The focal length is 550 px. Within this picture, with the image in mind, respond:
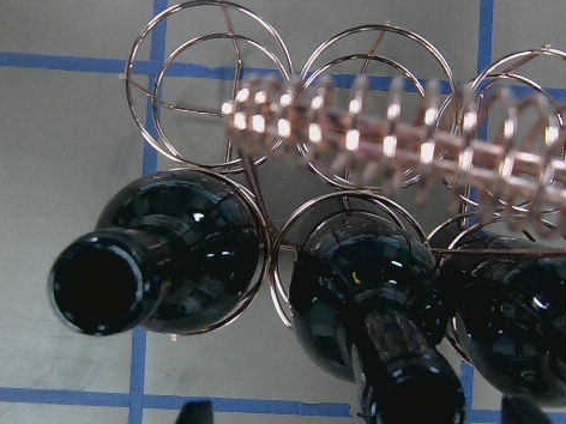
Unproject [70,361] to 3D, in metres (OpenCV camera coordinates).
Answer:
(-0.151, 0.106, 0.405)

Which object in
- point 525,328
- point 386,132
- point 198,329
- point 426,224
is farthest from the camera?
point 426,224

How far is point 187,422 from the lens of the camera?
137mm

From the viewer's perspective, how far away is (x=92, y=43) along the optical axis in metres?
0.40

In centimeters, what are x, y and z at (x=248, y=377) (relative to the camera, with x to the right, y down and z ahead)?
(-2.4, 12.0, 40.2)

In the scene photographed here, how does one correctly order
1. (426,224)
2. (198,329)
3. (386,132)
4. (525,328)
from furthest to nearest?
(426,224)
(198,329)
(525,328)
(386,132)

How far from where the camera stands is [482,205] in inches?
14.46

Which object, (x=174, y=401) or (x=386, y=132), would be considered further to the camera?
(x=174, y=401)

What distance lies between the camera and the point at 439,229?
0.39 meters

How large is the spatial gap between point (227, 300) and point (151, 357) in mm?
188

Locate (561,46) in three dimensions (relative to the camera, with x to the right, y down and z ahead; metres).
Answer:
(0.203, -0.121, 0.391)

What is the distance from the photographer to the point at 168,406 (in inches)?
15.89

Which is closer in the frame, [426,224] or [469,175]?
[469,175]

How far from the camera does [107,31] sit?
40.1 cm

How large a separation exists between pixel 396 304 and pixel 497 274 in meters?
0.07

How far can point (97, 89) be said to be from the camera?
0.40m

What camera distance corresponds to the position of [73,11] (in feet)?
1.32

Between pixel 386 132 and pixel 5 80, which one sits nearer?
pixel 386 132

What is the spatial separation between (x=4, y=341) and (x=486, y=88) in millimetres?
388

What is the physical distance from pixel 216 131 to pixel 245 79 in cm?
4.2

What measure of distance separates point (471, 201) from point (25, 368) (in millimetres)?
339

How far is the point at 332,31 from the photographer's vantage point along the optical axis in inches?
15.59

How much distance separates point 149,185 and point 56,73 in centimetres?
20.5
